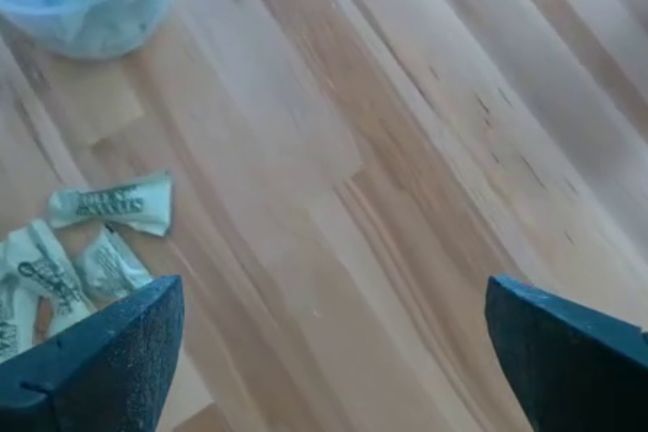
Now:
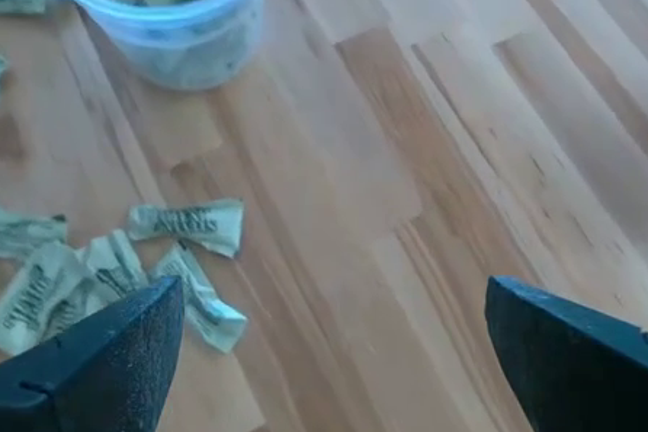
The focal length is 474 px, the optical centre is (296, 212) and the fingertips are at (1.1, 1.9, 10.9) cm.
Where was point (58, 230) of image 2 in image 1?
out of view
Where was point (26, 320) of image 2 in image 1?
out of view
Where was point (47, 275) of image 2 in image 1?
out of view
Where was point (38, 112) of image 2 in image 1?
out of view
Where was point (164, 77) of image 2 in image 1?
[70, 47]
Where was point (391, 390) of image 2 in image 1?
[340, 354]
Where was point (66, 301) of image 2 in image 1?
out of view
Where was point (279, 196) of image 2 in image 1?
[209, 164]
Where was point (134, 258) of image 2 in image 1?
[58, 247]
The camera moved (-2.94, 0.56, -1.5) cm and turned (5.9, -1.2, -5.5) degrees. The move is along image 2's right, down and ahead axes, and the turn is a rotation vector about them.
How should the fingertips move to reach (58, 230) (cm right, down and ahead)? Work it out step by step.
Match in image 1: out of view, so can't triangulate
Depth ≈ 24.5 cm
Right of the camera = (x - centre x) · depth / focal length = (58 - 296) · 24.5 / 474 = -12.3 cm
Down from the camera = (y - centre y) · depth / focal length = (230 - 212) · 24.5 / 474 = 0.9 cm
From the fingertips = (right, down, depth) - fingertips = (-12.3, 0.9, 24.5) - (1.1, 1.9, 10.9) = (-13.4, -1.0, 13.6) cm
Between the fingers? no
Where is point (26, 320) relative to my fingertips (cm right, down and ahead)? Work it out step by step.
Match in image 1: out of view, so can't triangulate
Depth ≈ 23.2 cm
Right of the camera ≈ -13.4 cm
Down from the camera ≈ 5.3 cm
From the fingertips = (right, down, depth) - fingertips = (-13.4, 5.3, 23.2) - (1.1, 1.9, 10.9) = (-14.5, 3.4, 12.3) cm
Between the fingers? no
